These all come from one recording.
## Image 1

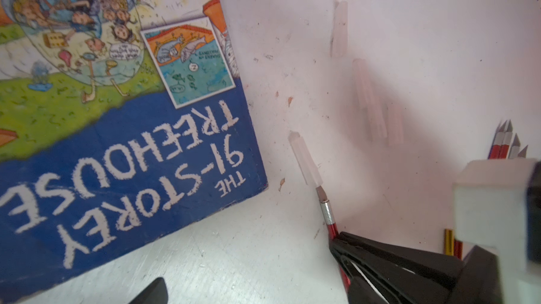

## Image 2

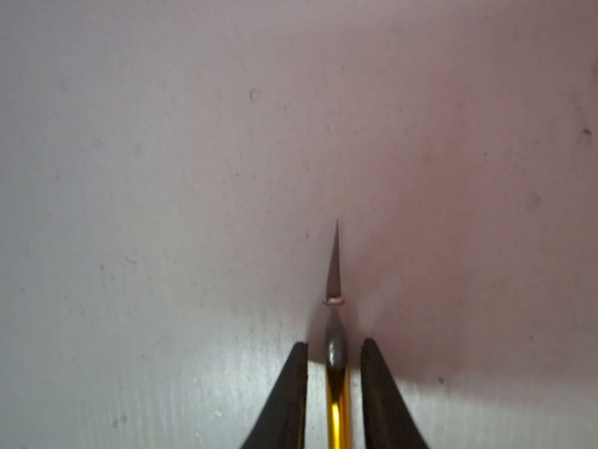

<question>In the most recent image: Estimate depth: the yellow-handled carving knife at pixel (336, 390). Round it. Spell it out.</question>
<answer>nine centimetres</answer>
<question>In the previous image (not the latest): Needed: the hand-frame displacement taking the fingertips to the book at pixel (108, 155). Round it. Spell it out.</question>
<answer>seven centimetres to the left; five centimetres up; three centimetres forward</answer>
